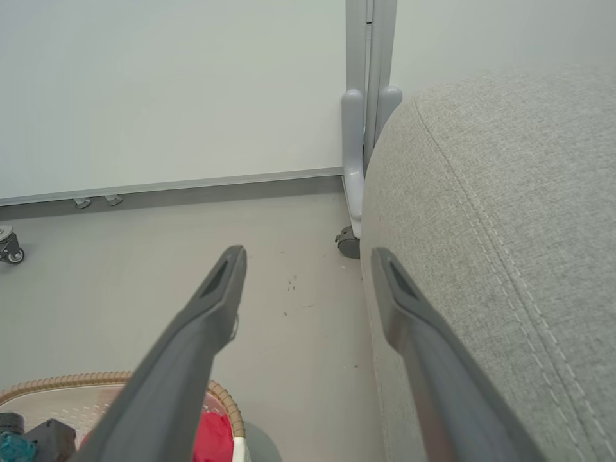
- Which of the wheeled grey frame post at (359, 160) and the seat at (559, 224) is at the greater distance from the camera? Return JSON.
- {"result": "wheeled grey frame post"}
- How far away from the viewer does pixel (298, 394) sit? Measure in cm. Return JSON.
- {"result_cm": 42.3}
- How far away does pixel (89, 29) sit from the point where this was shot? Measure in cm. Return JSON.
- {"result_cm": 48.2}
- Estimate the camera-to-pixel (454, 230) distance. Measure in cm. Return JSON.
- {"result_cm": 18.8}
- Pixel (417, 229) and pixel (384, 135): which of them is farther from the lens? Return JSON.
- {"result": "pixel (384, 135)"}
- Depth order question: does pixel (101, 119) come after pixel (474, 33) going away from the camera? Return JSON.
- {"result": true}
